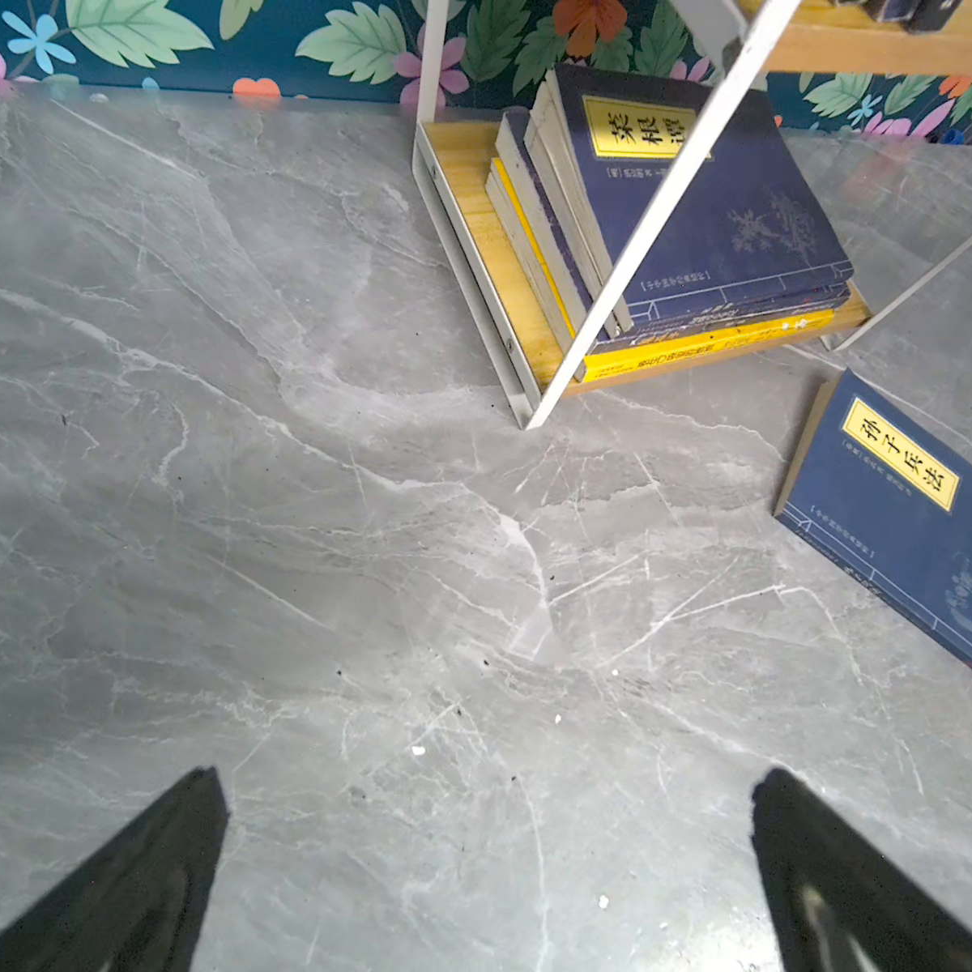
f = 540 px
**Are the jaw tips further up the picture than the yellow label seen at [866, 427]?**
No.

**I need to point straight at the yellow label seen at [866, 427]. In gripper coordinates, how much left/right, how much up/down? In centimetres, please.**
The gripper should go 27.5 centimetres to the right and 4.8 centimetres down.

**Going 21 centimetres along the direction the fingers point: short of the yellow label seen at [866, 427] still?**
yes

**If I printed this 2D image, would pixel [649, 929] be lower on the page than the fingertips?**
Yes.

